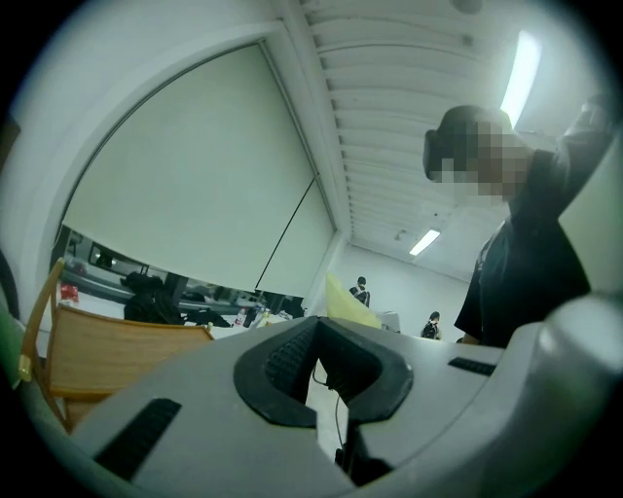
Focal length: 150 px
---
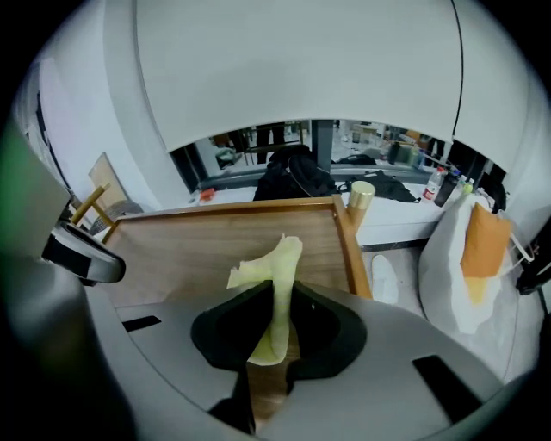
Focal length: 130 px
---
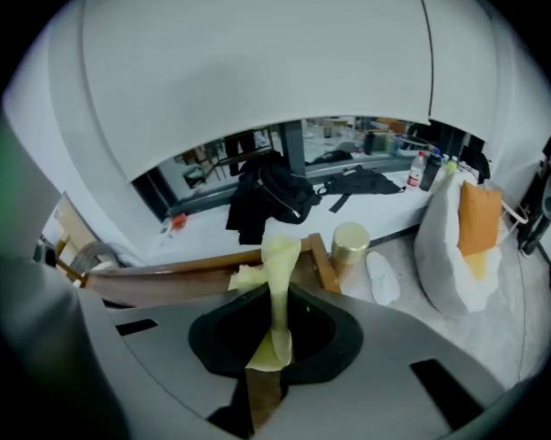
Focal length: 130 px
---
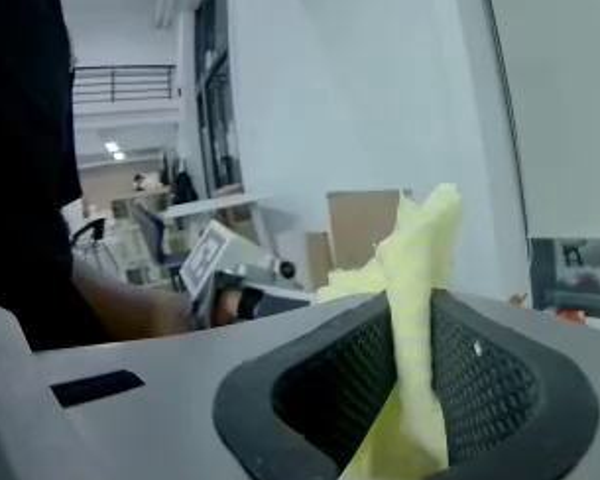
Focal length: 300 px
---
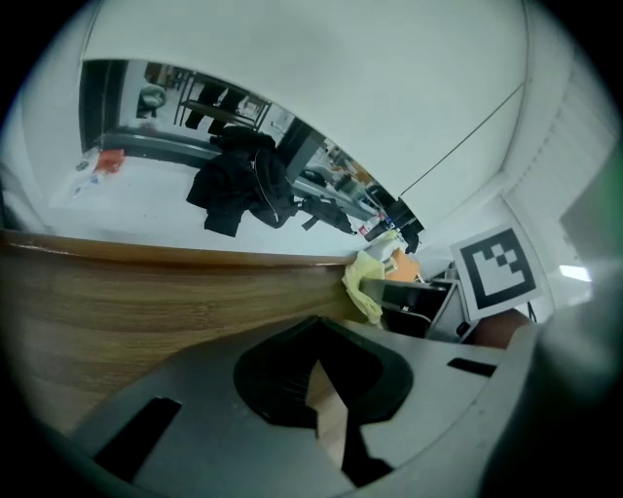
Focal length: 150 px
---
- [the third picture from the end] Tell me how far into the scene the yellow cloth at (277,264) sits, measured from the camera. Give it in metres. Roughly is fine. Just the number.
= 0.1
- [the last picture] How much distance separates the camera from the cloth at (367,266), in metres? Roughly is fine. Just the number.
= 0.2
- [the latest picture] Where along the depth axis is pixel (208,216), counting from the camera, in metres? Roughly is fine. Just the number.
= 0.4
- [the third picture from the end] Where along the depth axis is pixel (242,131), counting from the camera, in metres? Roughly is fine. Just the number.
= 0.4
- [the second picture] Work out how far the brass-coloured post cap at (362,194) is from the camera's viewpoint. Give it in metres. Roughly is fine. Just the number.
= 0.1
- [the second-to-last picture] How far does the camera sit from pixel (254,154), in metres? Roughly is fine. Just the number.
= 2.4
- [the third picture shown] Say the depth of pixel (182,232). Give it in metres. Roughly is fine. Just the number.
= 0.7
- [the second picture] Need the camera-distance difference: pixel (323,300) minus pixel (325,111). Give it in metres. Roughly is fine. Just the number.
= -0.4
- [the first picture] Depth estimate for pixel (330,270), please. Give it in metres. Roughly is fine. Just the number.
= 3.5
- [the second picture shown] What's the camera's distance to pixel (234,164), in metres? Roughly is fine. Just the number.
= 1.5
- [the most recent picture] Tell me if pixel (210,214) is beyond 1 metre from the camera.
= No.
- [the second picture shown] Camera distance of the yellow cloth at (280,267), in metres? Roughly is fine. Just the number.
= 0.1
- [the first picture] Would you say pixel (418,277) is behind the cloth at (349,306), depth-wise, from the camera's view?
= Yes.
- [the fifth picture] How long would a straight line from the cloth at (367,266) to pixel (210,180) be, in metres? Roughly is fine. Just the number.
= 0.5
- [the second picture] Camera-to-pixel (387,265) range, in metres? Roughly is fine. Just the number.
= 0.7
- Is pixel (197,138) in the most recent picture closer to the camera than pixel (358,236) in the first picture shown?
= Yes.
